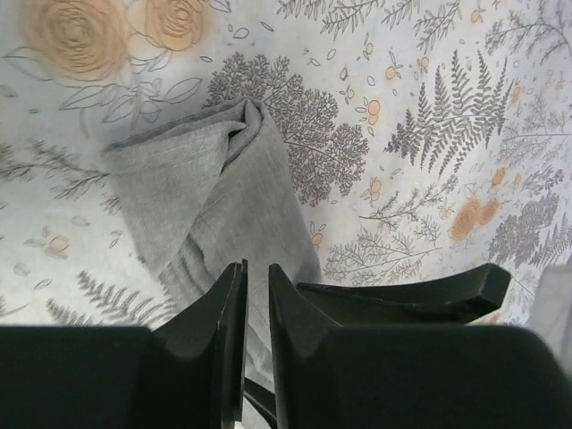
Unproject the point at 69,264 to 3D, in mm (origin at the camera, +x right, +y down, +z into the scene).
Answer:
(-104, 24, 177)

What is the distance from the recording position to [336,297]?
0.752ft

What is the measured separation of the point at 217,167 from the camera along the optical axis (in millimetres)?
181

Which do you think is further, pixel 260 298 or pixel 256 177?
pixel 260 298

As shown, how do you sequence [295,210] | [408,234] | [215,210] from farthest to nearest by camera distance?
[408,234]
[295,210]
[215,210]

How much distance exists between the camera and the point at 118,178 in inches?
6.78

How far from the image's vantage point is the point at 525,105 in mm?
374

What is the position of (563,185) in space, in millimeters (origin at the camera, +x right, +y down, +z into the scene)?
(352, -37, 508)

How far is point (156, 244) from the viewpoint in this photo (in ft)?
0.621

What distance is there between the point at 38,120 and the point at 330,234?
0.634ft

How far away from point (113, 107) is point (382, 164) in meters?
0.190

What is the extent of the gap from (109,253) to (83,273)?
0.051ft

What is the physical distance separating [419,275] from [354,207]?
140mm

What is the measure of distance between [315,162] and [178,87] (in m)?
0.100

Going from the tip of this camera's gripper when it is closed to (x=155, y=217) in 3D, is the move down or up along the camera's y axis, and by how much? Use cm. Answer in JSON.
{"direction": "up", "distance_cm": 1.9}

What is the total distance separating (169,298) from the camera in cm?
21.8

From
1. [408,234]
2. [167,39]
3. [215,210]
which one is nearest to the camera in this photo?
[167,39]

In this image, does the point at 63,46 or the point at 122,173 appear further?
the point at 122,173

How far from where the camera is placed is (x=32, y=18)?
0.446 ft

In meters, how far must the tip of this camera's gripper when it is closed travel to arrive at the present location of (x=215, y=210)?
0.055

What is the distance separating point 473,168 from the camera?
14.26 inches

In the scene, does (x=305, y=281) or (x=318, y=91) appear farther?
(x=305, y=281)

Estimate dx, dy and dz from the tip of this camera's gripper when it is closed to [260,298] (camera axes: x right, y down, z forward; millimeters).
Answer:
(-4, 31, 87)

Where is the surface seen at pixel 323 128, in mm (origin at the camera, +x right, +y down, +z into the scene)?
(23, -53, 239)

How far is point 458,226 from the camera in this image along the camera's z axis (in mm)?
388

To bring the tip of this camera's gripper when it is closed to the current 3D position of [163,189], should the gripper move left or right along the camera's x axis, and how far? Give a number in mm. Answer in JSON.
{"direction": "left", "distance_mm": 45}

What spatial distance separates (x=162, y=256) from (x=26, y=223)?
63mm
